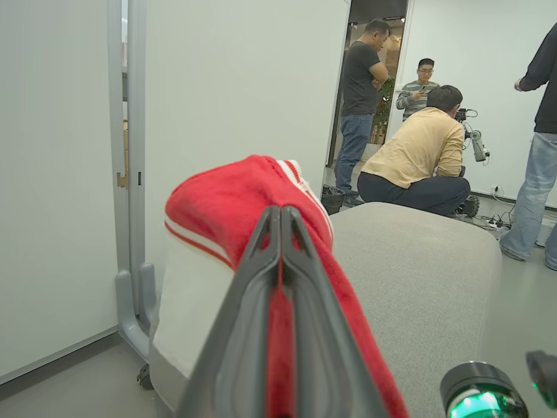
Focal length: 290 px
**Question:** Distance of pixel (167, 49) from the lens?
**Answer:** approximately 69.4 centimetres

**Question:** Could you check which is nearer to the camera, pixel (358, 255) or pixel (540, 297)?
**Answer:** pixel (358, 255)

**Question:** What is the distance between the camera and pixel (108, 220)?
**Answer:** approximately 68.5 centimetres

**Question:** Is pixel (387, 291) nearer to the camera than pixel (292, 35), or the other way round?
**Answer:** pixel (387, 291)

